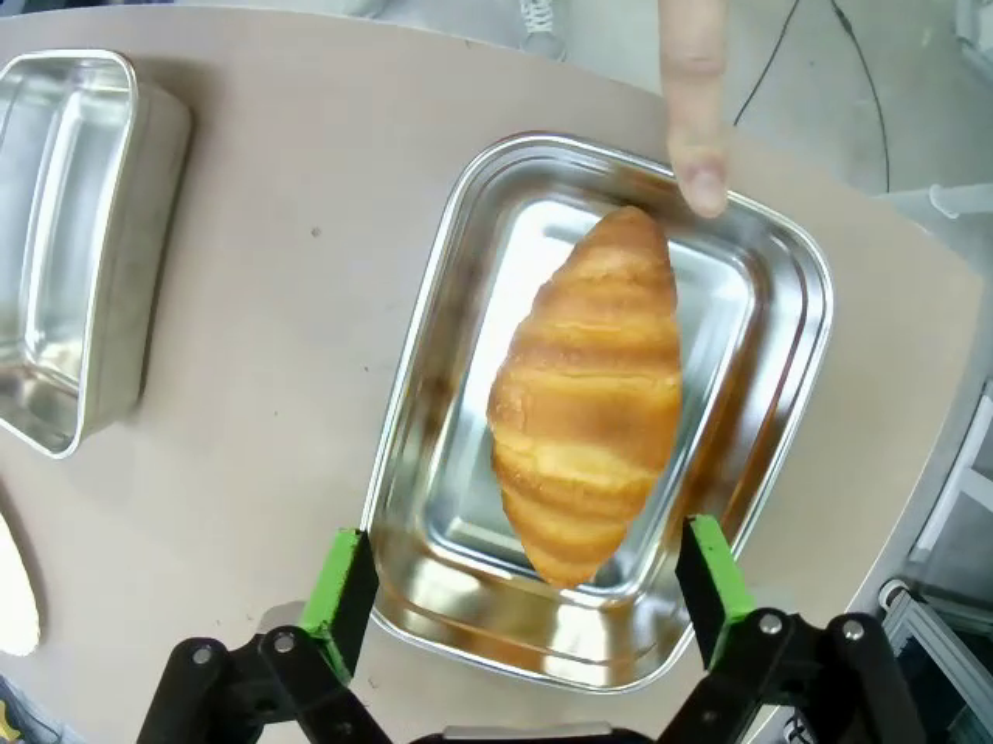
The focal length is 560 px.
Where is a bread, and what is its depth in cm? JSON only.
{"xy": [590, 396], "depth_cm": 17.8}
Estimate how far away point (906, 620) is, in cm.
101.4
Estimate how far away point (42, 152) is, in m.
0.22
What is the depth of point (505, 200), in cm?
19.7
